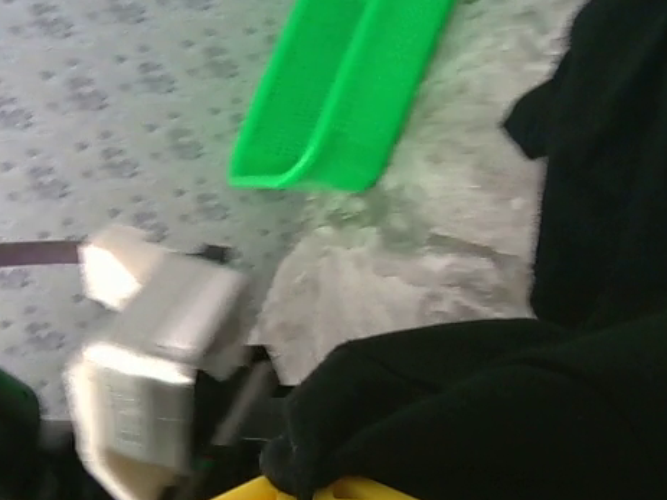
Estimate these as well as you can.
larger camera distance the point at (641, 185) or the point at (195, 0): the point at (195, 0)
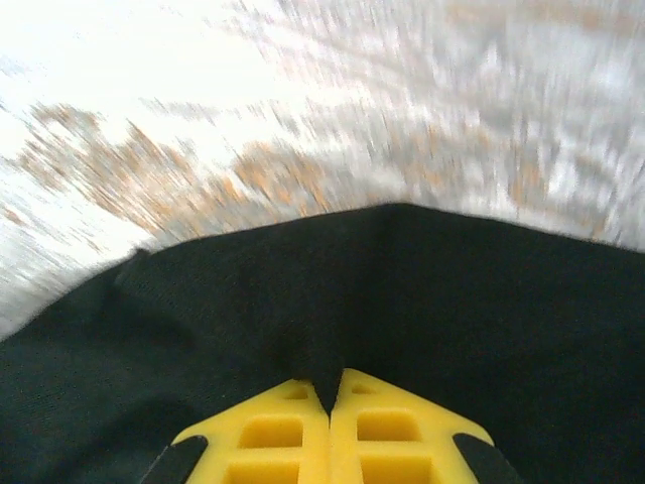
larger camera distance the point at (286, 40) or the point at (349, 383): the point at (286, 40)
